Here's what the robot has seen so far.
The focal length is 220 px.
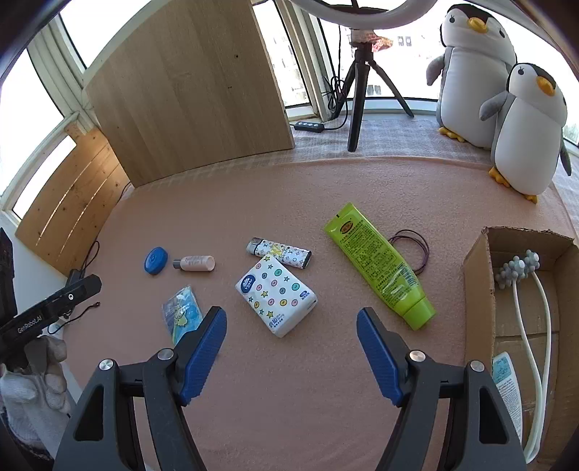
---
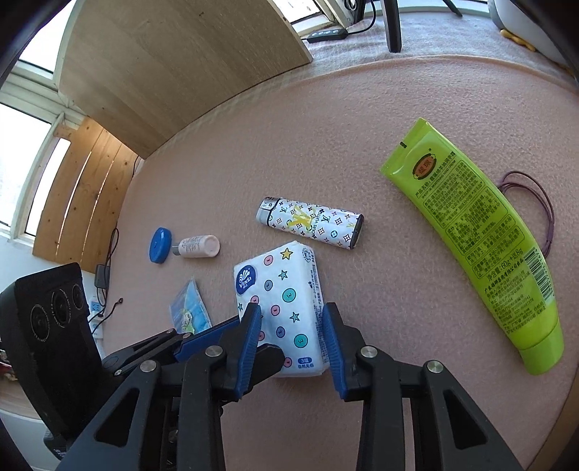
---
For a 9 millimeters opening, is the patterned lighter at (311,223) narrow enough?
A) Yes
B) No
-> B
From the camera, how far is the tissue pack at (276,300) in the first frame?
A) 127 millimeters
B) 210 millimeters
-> B
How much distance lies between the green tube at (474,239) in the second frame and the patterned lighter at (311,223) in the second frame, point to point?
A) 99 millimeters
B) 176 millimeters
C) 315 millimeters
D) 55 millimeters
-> A
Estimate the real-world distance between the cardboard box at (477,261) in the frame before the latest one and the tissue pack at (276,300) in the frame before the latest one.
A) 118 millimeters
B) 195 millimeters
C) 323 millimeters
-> B
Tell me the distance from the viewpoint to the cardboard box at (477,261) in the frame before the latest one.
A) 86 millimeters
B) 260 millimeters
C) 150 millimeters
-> C
